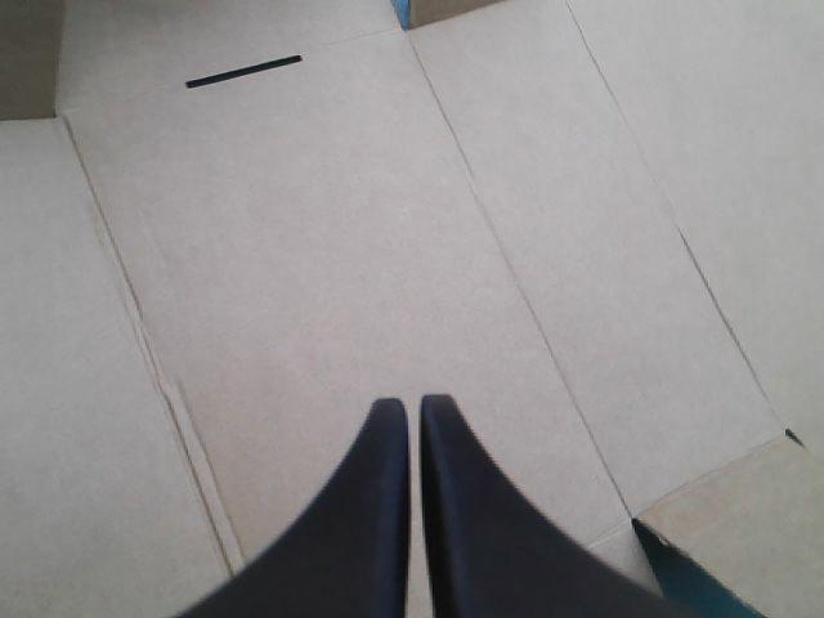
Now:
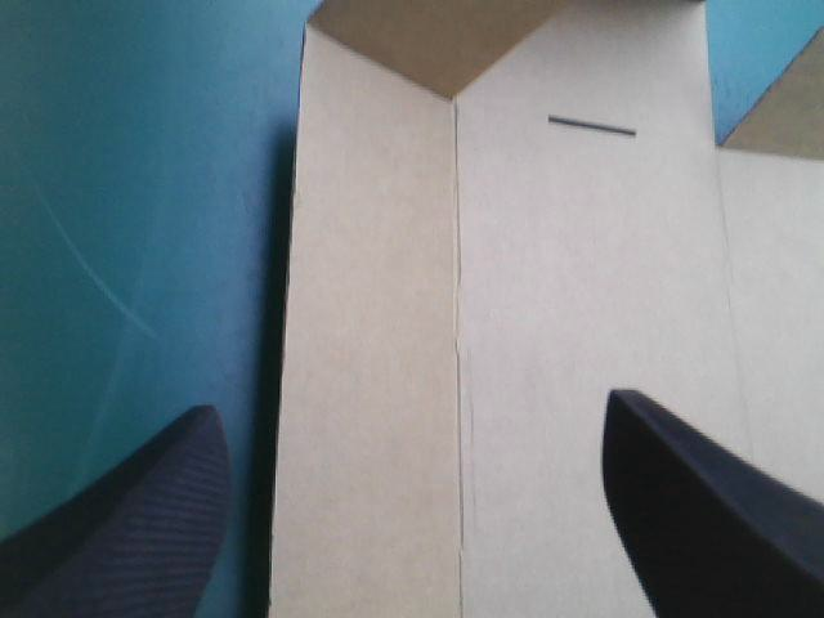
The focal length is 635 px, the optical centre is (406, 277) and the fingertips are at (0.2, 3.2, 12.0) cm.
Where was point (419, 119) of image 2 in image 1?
[9, 156]
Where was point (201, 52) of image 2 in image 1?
out of view
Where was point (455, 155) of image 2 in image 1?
[84, 174]
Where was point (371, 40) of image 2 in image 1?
out of view
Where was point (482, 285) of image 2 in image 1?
[170, 306]
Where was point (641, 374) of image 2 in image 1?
[397, 321]
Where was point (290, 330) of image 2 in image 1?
out of view
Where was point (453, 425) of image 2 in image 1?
[185, 473]
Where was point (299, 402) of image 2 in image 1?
out of view
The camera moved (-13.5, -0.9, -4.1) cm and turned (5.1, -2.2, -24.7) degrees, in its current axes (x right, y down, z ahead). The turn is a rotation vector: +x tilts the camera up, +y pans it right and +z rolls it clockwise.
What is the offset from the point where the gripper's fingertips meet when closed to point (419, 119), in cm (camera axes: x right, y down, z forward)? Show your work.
Same point in image 1: (9, 156)
Lens distortion: small
Without the rotation = (9, 156) rotated by (-5.1, 2.2, 24.7) degrees = (121, 72)
Parallax in x = 121 - 419 = -298 px
Pixels from centre = 121 - 406 = -285 px
Depth = (focal length * move right - pixels from centre * move ahead) / parallax = (635 * (-13.5) - (-285) * (-4.1)) / (-298) = (-8572.5 - 1168.5) / (-298) = -9741 / (-298) = 32.7 cm
Right of the camera = (x - centre x) * depth / focal length = (419 - 406) * 32.7 / 635 = 0.7 cm
Down from the camera = (y - centre y) * depth / focal length = (119 - 277) * 32.7 / 635 = -8.1 cm
Offset = (right, down, depth) - fingertips = (0.7, -8.1, 32.7) - (0.2, 3.2, 12.0) = (0.5, -11.3, 20.7) cm
Between the fingers? no
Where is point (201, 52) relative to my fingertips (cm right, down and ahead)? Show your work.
Same point in image 1: out of view, so can't triangulate
Depth ~ 31.3 cm
Right of the camera = (x - centre x) * depth / focal length = (201 - 406) * 31.3 / 635 = -10.1 cm
Down from the camera = (y - centre y) * depth / focal length = (52 - 277) * 31.3 / 635 = -11.1 cm
Offset = (right, down, depth) - fingertips = (-10.1, -11.1, 31.3) - (0.2, 3.2, 12.0) = (-10.3, -14.3, 19.3) cm
Between the fingers? no
